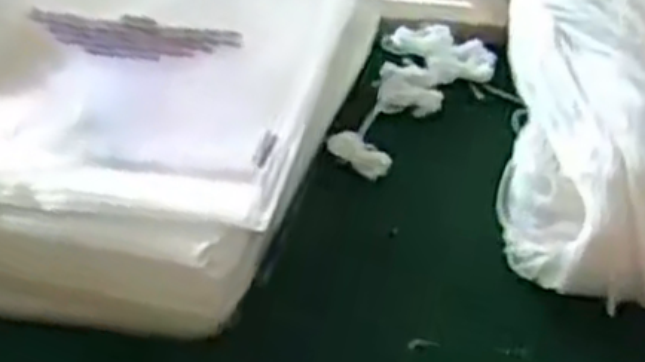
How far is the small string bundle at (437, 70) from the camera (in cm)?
58.1
